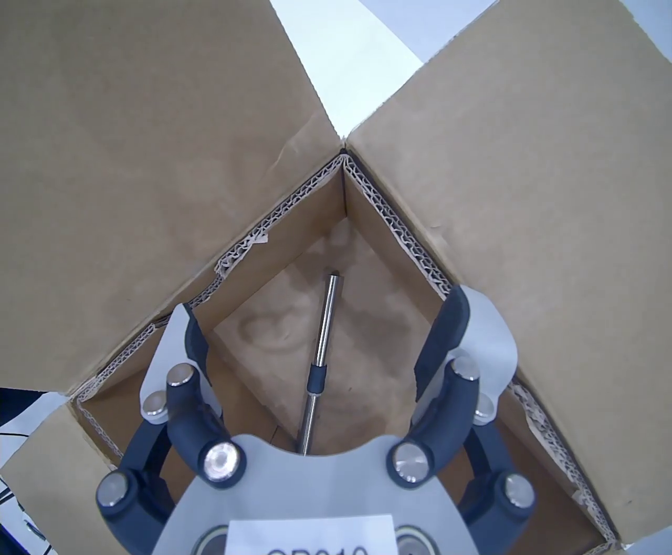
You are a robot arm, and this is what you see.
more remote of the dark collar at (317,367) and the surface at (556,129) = the dark collar at (317,367)
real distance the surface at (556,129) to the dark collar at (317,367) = 27 cm
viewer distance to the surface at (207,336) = 30 cm
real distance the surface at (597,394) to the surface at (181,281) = 21 cm
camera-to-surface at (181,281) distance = 13 cm
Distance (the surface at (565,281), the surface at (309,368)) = 25 cm
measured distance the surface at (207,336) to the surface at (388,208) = 27 cm
